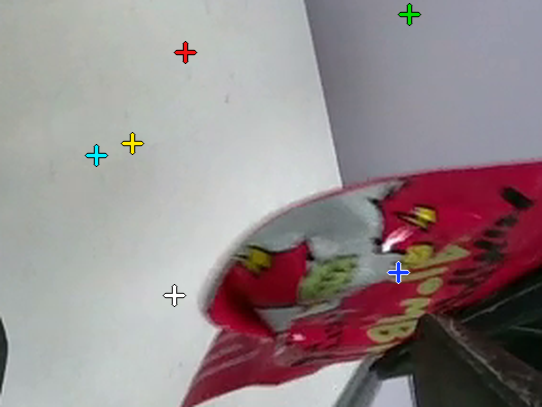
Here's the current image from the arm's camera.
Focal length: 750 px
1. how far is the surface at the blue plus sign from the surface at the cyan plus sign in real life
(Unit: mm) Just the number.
290
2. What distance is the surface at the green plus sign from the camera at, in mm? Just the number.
737
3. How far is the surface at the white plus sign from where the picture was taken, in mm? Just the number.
471
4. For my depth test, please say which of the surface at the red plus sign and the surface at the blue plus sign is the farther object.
surface at the red plus sign
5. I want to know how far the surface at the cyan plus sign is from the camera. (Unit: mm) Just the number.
418
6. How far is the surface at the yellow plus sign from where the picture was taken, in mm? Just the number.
450
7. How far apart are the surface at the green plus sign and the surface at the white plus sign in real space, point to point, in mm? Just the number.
408
